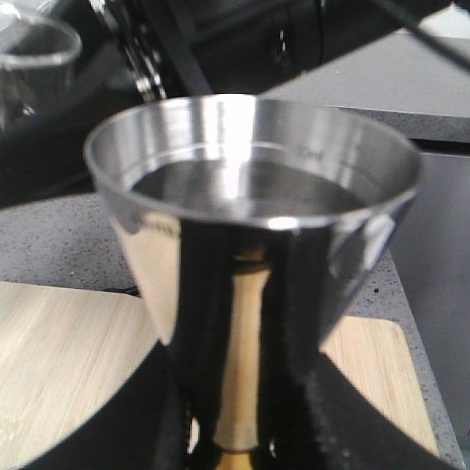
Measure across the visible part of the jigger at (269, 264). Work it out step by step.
Real size ≈ 3.7 cm
Opposite edges: (146, 307), (396, 222)
Size in the image = √((396 - 146)² + (307 - 222)²) = 264 px
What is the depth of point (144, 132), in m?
0.09
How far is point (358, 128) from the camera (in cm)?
9.4
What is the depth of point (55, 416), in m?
0.25
